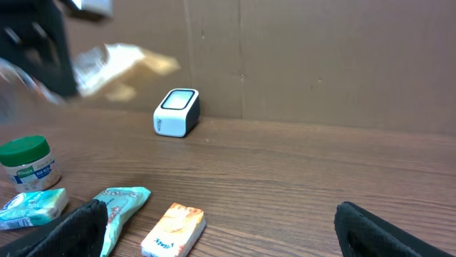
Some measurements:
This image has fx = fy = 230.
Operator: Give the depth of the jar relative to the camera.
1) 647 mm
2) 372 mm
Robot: 2)
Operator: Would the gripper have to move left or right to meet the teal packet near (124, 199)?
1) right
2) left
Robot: 2)
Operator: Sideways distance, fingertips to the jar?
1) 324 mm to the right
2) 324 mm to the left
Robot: 2)
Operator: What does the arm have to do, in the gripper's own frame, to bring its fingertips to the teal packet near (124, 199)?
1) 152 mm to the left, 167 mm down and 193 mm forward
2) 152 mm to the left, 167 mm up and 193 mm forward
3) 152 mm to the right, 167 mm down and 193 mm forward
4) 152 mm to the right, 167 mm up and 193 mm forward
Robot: 1)
